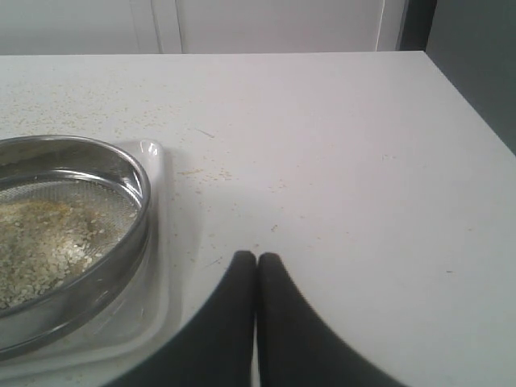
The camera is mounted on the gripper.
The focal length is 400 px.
Query: Suppose you drive the end effector forward by 100 millimeters. Would you still come up short of the sieve at 122,267?
Result: yep
Query: Suppose you drive the end effector forward by 80 millimeters. Would you still come up short of the tray at 157,291?
Result: yep
Query: Suppose you drive the end effector forward by 500 millimeters. Would you still come up short of the grains at 48,234?
Result: nope
Query: The tray at 157,291 — left of the gripper or not?
Result: yep
Query: Need to know: does aligning with the sieve at 122,267 require a leftward move of the jaws?
Result: yep
Query: Looking at the image, how far left or right of the fingertips is the grains at 48,234? Answer in millimeters.
Result: left 171 millimeters
